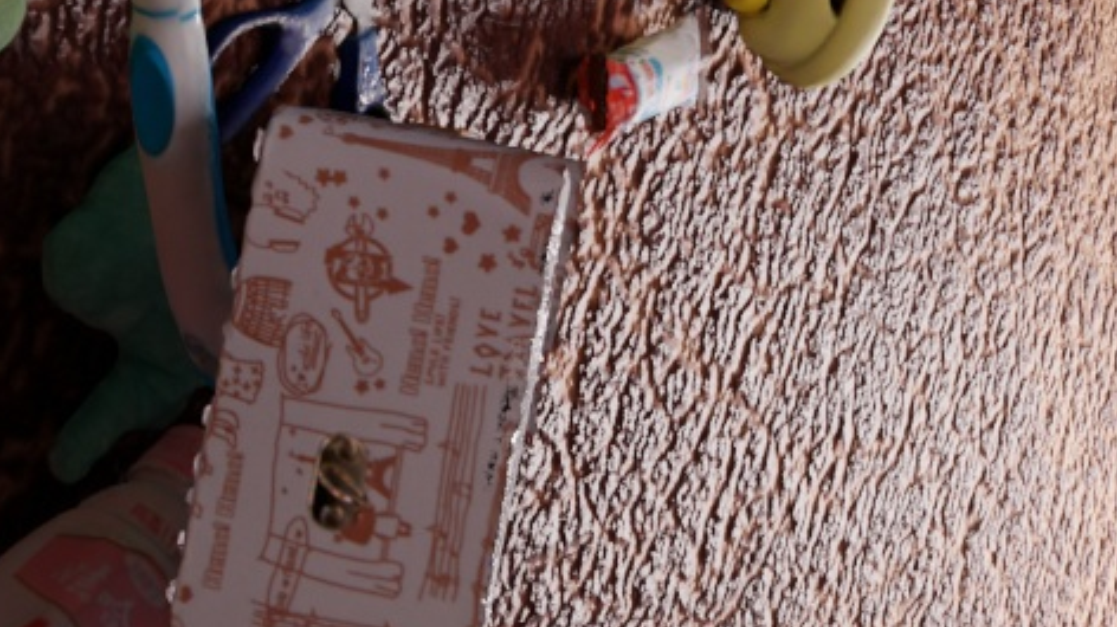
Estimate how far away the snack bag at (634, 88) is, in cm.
87.4
